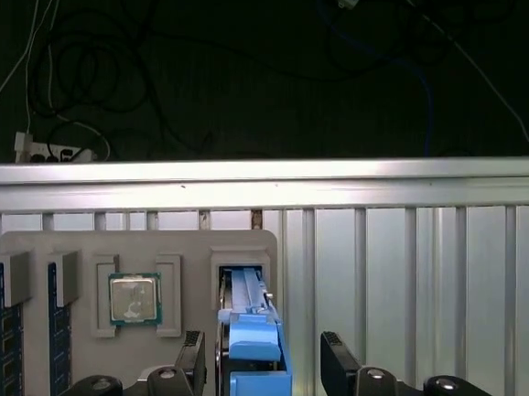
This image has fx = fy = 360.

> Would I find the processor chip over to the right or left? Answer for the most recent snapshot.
Left.
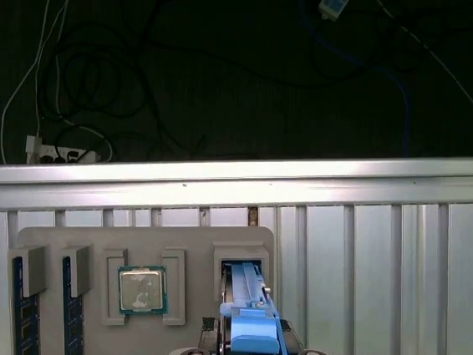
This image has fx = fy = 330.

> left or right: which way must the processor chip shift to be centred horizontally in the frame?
Right.
